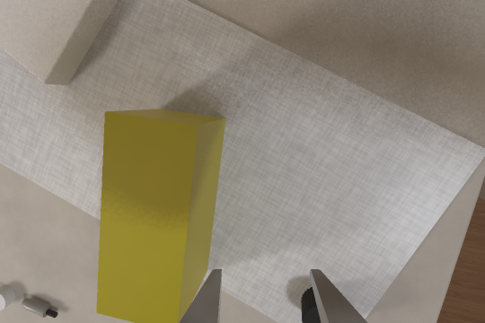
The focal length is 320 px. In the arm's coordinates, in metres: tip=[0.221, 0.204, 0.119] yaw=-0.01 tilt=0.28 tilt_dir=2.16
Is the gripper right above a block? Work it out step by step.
Block: at (156, 212)
Spot straight below the gripper: (279, 184)
Offset right in the picture ~ -0.072 m
Offset up in the picture ~ 0.000 m
Picture right, in the arm's axes = (cos(yaw), sin(yaw)) = (cos(-0.01), sin(-0.01)) = (1.000, -0.010)
Picture up, in the arm's axes = (-sin(yaw), cos(yaw)) = (0.010, 1.000)
Move = offset right * picture right + offset up * picture up = -0.072 * (1.000, -0.010) + 0.000 * (0.010, 1.000) = (-0.072, 0.001) m
New position = tip + move = (0.221, 0.204) + (-0.072, 0.001) = (0.149, 0.205) m
Length of the move = sqrt((-0.072)**2 + 0.001**2) = 0.072 m
Lined up (within 0.02 m)? 0.072 >= 0.02, so no
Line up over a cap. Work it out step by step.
Cap: at (1, 298)
Spot straight below the gripper: (279, 184)
Offset right in the picture ~ -0.278 m
Offset up in the picture ~ -0.125 m
Picture right, in the arm's axes = (cos(yaw), sin(yaw)) = (cos(-0.01), sin(-0.01)) = (1.000, -0.010)
Picture up, in the arm's axes = (-sin(yaw), cos(yaw)) = (0.010, 1.000)
Move = offset right * picture right + offset up * picture up = -0.278 * (1.000, -0.010) + (-0.125) * (0.010, 1.000) = (-0.279, -0.122) m
New position = tip + move = (0.221, 0.204) + (-0.279, -0.122) = (-0.058, 0.082) m
Length of the move = sqrt((-0.279)**2 + (-0.122)**2) = 0.305 m
Lined up before the move (within 0.02 m)? 0.305 >= 0.02, so no
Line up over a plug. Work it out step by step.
Plug: at (39, 308)
Spot straight below the gripper: (279, 184)
Offset right in the picture ~ -0.237 m
Offset up in the picture ~ -0.133 m
Picture right, in the arm's axes = (cos(yaw), sin(yaw)) = (cos(-0.01), sin(-0.01)) = (1.000, -0.010)
Picture up, in the arm's axes = (-sin(yaw), cos(yaw)) = (0.010, 1.000)
Move = offset right * picture right + offset up * picture up = -0.237 * (1.000, -0.010) + (-0.133) * (0.010, 1.000) = (-0.238, -0.131) m
New position = tip + move = (0.221, 0.204) + (-0.238, -0.131) = (-0.017, 0.073) m
Length of the move = sqrt((-0.238)**2 + (-0.131)**2) = 0.272 m
Lined up before the move (within 0.02 m)? 0.272 >= 0.02, so no
